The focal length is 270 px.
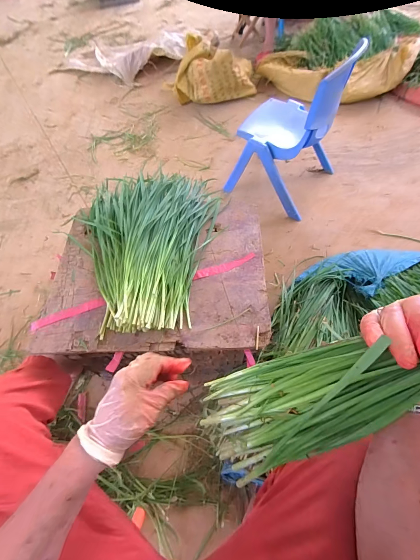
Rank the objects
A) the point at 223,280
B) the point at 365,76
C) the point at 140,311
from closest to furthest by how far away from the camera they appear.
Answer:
1. the point at 140,311
2. the point at 223,280
3. the point at 365,76

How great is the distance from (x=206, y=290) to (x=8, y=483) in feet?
1.393

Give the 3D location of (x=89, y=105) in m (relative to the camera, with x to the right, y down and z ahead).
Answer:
(-0.717, -1.042, 1.607)

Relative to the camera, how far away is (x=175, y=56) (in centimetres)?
177.3

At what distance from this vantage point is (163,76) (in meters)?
1.713

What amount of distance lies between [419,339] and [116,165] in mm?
1372

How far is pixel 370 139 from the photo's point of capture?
4.326 ft

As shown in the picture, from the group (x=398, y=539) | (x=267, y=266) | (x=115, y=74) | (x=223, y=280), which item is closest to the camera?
(x=398, y=539)

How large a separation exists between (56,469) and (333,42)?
2.126 metres

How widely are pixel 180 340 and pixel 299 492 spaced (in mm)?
297

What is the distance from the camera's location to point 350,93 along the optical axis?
1.394 meters

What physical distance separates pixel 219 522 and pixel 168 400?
483 millimetres

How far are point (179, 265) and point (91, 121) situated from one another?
1.403 meters

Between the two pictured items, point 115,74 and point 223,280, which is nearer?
point 223,280

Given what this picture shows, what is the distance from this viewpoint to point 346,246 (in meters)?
0.981

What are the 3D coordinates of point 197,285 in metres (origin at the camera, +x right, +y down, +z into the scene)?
(-0.027, 0.012, 0.589)

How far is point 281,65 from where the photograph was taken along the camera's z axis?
4.885ft

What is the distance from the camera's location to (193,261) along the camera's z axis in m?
0.617

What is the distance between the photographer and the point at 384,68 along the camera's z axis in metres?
1.389

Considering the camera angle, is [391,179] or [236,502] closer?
[236,502]

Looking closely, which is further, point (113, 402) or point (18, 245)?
point (18, 245)

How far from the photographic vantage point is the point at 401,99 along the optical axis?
4.739 ft

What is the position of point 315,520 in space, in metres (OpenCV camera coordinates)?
(0.123, 0.282, 0.315)
